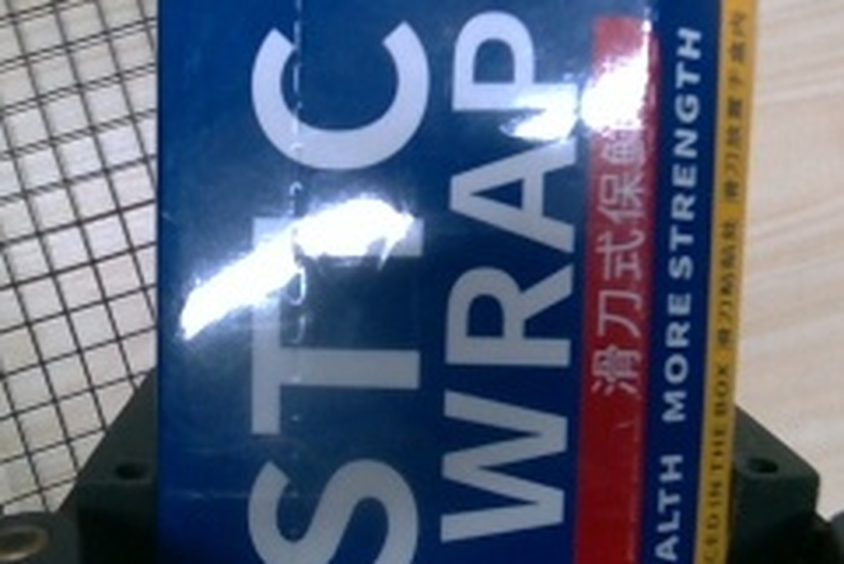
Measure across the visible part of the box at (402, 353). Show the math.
Real span: about 5.0 cm
Edge pixels: (162, 353), (733, 353)
Span in pixels = 733 - 162 = 571 px
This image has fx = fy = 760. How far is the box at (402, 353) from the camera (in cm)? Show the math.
Depth = focal length * real span / span in pixels = 760 * 5.0 / 571 = 6.7 cm
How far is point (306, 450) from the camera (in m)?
0.067
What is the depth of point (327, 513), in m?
0.067
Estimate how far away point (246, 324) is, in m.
0.066
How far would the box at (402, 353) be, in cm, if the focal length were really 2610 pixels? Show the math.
Depth = focal length * real span / span in pixels = 2610 * 5.0 / 571 = 22.9 cm
